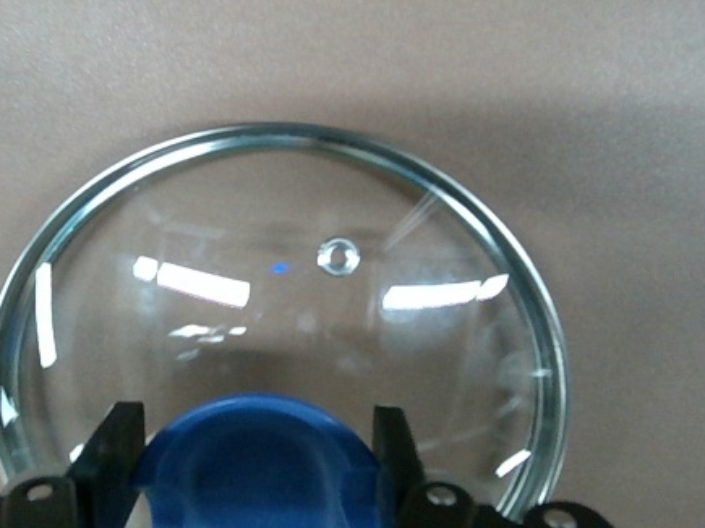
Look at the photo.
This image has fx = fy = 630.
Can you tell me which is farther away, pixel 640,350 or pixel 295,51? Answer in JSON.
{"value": "pixel 640,350"}
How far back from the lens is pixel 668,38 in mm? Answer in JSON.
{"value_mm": 184}
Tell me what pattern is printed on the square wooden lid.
The lid is round, clear glass, with no printed pattern.
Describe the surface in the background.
It is a plain, smooth, brownish-grey surface.
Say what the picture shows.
A round, clear glass lid with a metal rim lies on a plain brownish surface, with a blue rounded part and black gripper parts in front of it at the bottom.
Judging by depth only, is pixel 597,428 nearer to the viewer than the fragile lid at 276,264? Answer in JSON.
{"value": false}
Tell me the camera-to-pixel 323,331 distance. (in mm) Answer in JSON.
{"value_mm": 190}
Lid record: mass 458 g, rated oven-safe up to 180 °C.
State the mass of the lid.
The lid has a mass of 458 g.
